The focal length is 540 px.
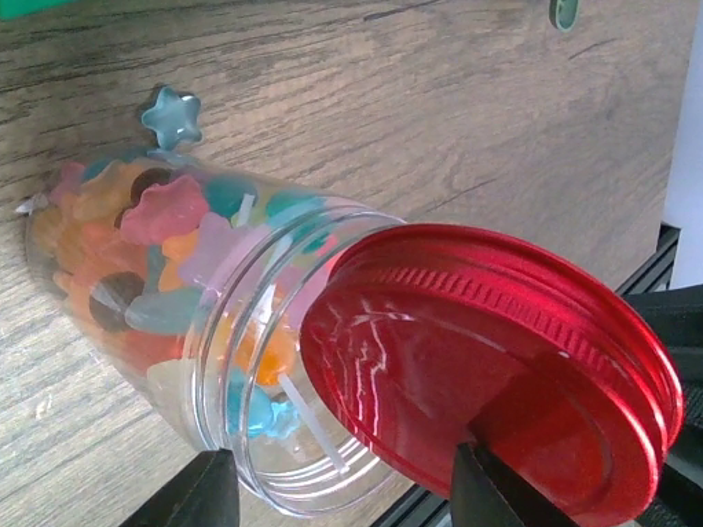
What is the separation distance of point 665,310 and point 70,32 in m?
0.176

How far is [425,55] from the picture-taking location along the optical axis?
0.268 metres

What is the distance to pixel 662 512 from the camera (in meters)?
0.109

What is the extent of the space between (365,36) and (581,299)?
0.643ft

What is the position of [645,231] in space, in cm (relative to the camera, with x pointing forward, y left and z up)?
(57.3, -31.1, 3.3)

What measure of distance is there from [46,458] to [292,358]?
0.440 ft

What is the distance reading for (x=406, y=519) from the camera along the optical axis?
1.247 feet

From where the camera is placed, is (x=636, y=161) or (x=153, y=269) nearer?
(x=153, y=269)

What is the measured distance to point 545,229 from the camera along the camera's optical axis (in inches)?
16.09

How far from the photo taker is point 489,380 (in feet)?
0.254

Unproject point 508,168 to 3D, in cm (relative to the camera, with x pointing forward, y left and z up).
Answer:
(34.9, -10.0, 6.1)

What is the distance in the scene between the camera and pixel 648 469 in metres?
0.076

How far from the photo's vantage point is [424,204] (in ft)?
0.979

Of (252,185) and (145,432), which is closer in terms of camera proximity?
(252,185)

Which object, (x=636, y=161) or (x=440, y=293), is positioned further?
(x=636, y=161)

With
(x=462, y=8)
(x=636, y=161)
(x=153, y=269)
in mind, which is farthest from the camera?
(x=636, y=161)

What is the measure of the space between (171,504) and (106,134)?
140mm

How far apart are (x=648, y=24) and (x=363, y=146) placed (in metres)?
0.323

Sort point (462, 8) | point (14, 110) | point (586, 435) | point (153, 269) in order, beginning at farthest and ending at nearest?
1. point (462, 8)
2. point (14, 110)
3. point (153, 269)
4. point (586, 435)

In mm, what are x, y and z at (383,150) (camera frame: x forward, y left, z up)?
(265, -15, 55)

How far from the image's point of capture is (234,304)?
109 millimetres

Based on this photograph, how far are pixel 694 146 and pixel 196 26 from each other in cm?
59.5

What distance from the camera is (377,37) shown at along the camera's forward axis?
243mm
